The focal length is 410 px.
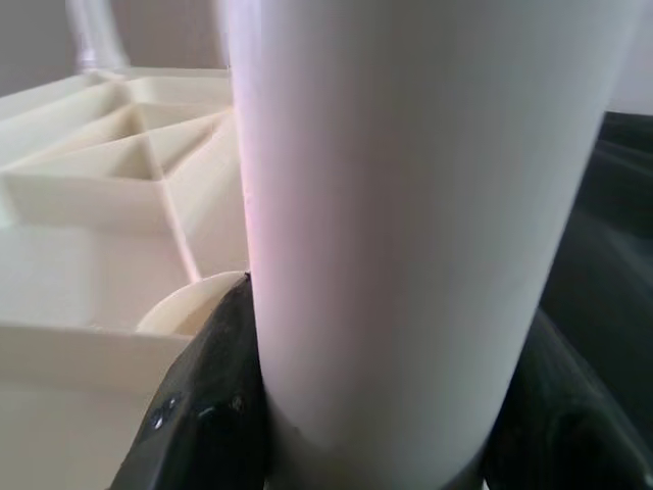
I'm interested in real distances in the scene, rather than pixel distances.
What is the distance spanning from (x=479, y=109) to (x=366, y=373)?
1.32 inches

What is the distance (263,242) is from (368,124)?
2.0cm

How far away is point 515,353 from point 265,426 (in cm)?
3.9

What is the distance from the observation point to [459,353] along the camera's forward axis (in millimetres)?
51

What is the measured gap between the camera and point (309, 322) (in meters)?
0.052

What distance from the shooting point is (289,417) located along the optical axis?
0.059m

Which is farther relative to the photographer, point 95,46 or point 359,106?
point 95,46

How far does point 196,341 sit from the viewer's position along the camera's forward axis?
65mm

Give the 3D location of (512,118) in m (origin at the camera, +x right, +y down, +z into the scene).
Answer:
(0.020, -0.013, 0.045)

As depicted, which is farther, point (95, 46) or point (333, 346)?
point (95, 46)

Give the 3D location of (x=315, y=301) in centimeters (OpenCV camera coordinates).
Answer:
(-0.1, 0.7, 5.1)

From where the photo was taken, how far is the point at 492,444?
6.2 cm

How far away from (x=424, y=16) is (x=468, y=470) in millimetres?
61

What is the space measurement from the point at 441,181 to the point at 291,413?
0.038 m

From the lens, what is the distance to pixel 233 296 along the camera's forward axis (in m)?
0.072

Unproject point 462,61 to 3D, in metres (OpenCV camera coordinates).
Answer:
(0.014, -0.018, 0.042)

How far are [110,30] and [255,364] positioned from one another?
0.497 meters

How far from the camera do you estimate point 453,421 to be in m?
0.055

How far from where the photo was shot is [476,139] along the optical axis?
1.78 inches

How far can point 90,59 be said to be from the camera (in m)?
0.433

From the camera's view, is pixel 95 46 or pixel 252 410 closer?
pixel 252 410
